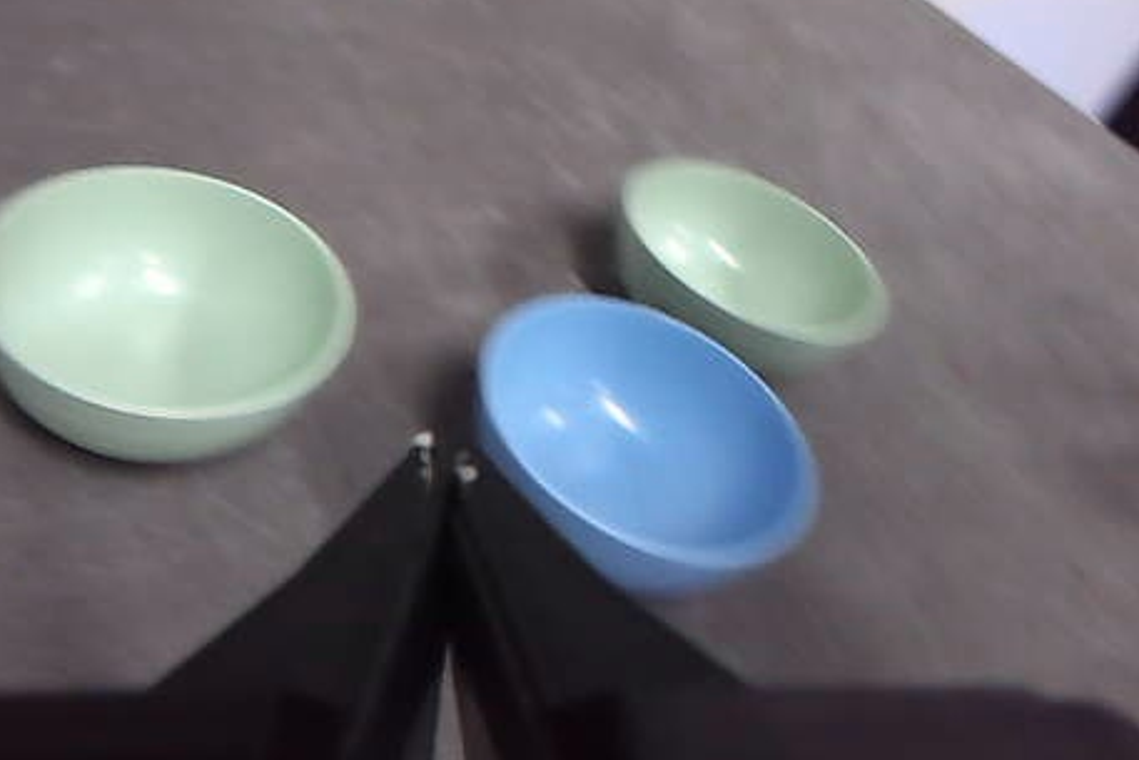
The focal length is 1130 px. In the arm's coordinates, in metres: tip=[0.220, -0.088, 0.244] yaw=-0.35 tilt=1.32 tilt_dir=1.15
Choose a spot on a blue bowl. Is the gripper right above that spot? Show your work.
Blue bowl: pixel (644, 439)
Going straight down, the gripper lands: below the picture
Offset right in the picture ≈ 0.154 m
Offset up in the picture ≈ 0.263 m
Picture right, in the arm's axes = (cos(yaw), sin(yaw)) = (cos(-0.35), sin(-0.35)) = (0.939, -0.343)
Picture up, in the arm's axes = (-sin(yaw), cos(yaw)) = (0.343, 0.939)
Move = offset right × picture right + offset up × picture up = 0.154 × (0.939, -0.343) + 0.263 × (0.343, 0.939) = (0.235, 0.194) m
New position = tip + move = (0.220, -0.088) + (0.235, 0.194) = (0.455, 0.106) m
Distance to move = √(0.235² + 0.194²) = 0.305 m
Lined up (within 0.02 m)? 0.305 ≥ 0.02, so no
